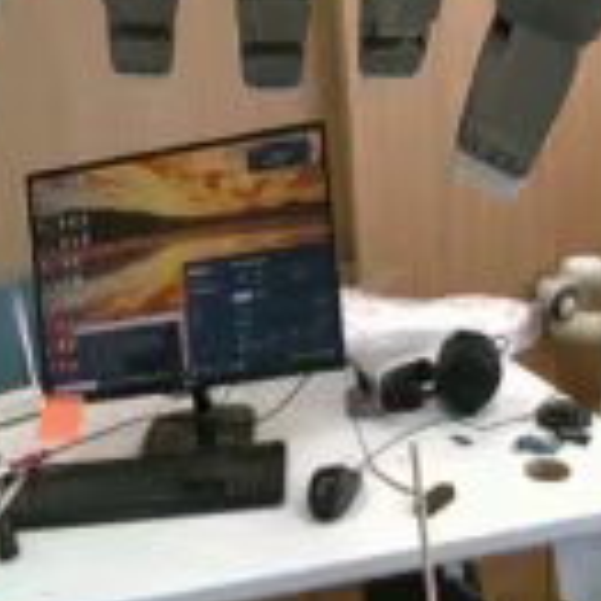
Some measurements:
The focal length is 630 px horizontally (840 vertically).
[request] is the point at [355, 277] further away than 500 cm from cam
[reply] nope
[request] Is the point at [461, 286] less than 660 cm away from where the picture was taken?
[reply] yep
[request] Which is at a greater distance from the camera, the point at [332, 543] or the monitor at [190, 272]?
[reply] the monitor at [190, 272]
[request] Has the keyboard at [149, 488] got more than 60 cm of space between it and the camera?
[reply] yep
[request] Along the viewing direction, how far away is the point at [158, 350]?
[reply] 106.9 cm
